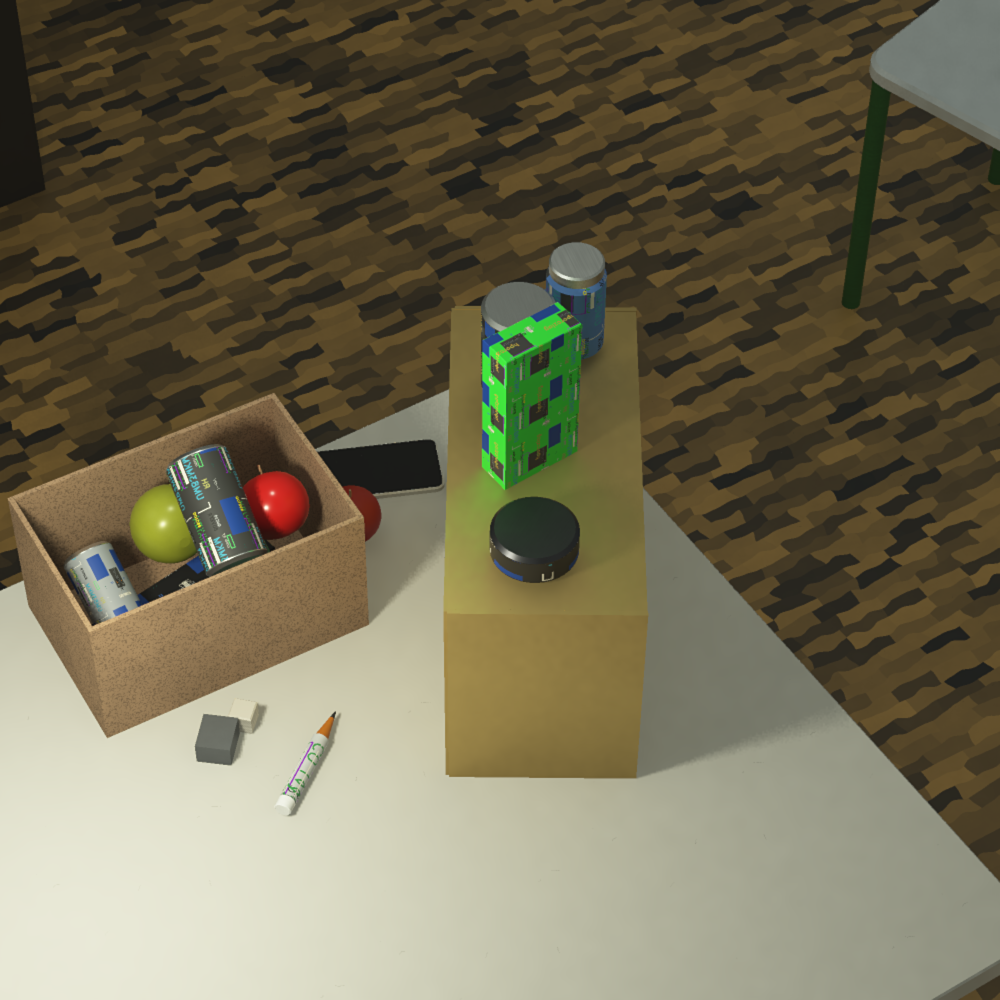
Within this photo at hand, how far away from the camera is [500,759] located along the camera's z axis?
2695mm

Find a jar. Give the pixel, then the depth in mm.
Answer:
(580, 289), 2675 mm

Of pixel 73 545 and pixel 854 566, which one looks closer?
pixel 73 545

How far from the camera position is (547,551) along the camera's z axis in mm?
2533

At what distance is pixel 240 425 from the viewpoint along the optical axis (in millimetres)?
2836

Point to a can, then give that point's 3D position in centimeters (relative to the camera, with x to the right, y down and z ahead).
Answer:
(534, 539), at (3.2, 3.7, 254.3)

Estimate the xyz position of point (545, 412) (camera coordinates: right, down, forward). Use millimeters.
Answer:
(43, -83, 2589)

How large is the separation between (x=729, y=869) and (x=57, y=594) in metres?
0.716

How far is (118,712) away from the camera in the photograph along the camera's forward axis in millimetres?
2728

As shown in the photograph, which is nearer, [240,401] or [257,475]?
[257,475]

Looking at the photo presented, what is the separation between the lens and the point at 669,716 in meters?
2.770

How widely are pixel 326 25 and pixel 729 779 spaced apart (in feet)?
7.128

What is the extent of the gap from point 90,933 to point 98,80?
7.094ft

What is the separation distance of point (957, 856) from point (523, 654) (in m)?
0.479

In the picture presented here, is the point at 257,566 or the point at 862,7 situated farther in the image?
the point at 862,7

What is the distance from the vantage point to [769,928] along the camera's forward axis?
2.601 metres

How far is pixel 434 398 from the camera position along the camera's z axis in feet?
10.071

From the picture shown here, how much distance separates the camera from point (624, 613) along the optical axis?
2.528m

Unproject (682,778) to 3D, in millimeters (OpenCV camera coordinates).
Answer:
(183, 279, 2719)
